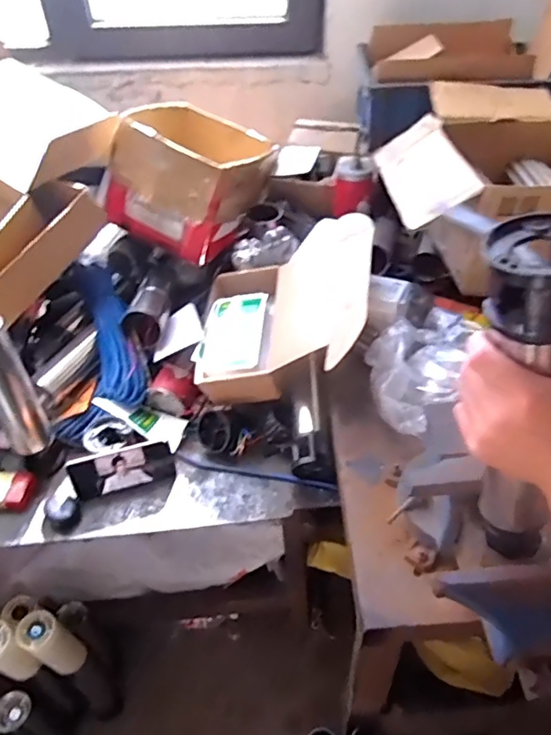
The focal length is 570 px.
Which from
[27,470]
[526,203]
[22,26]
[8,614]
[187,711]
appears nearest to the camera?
[526,203]

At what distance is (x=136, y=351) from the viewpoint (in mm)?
1059

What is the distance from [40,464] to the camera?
0.983m

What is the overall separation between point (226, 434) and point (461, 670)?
0.703 meters

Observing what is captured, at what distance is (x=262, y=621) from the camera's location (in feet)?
4.519

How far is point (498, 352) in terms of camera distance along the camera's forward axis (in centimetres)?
38.9

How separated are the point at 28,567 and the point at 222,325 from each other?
684 mm

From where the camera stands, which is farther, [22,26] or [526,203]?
[22,26]

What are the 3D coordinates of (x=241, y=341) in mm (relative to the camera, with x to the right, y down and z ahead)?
(-57, -44, 1023)

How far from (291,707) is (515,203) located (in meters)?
1.125

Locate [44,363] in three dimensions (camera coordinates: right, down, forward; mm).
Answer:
(-425, -4, 1085)

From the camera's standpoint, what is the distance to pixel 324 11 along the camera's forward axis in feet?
4.951

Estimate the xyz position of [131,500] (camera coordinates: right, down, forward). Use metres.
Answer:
(-0.233, 0.220, 0.935)

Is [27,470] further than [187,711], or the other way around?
[187,711]

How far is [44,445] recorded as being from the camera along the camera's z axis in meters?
0.977

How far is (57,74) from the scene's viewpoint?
1.441 m

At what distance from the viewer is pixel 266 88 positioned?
1.525 metres

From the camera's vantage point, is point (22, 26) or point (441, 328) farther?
point (22, 26)

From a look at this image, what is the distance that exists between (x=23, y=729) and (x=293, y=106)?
61.09 inches

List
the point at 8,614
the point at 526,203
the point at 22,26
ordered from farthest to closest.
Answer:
the point at 22,26, the point at 8,614, the point at 526,203

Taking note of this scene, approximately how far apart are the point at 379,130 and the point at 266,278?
0.389 m

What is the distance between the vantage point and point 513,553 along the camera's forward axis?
56.6cm

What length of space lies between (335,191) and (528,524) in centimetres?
92.7
